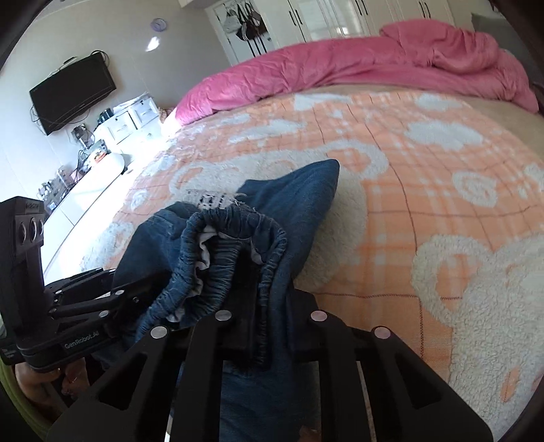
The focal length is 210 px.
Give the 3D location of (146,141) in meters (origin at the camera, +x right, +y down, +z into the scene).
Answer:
(-0.986, -0.658, 1.362)

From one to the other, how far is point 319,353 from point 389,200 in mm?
157

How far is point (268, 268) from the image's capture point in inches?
4.08

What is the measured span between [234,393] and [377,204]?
18.0 cm

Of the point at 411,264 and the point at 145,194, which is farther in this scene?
the point at 145,194

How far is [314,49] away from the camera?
0.565m

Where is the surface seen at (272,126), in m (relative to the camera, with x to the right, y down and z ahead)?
(0.004, -0.204, 0.405)

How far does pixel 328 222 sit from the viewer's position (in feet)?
0.581

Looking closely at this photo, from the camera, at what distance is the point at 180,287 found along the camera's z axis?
103 mm

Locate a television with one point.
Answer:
[71, 95]

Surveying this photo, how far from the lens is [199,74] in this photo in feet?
6.968

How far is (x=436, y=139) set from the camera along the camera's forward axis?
0.684 feet

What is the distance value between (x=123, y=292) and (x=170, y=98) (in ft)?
7.978

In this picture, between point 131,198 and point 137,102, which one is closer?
point 131,198

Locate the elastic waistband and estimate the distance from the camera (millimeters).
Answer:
[234, 251], 113 millimeters

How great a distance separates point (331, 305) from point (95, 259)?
39.1 centimetres

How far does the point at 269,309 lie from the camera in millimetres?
93

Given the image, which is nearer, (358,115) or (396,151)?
(396,151)

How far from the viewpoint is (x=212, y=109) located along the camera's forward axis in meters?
0.784
